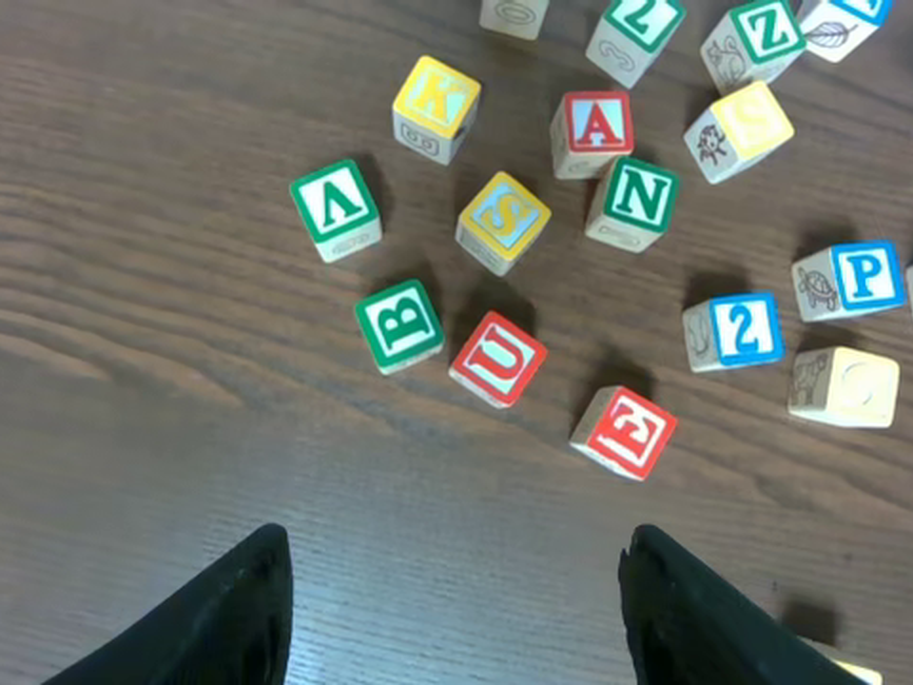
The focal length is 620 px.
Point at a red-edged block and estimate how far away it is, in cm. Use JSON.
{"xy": [499, 360], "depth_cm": 25.7}
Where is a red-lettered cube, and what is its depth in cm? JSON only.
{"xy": [626, 427], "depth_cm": 25.7}
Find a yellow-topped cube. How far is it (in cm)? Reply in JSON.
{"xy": [440, 94], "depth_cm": 27.0}
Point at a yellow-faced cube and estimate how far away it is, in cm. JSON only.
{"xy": [505, 217], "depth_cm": 26.5}
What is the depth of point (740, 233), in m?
0.303
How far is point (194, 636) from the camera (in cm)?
6.3
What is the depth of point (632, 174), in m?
0.271
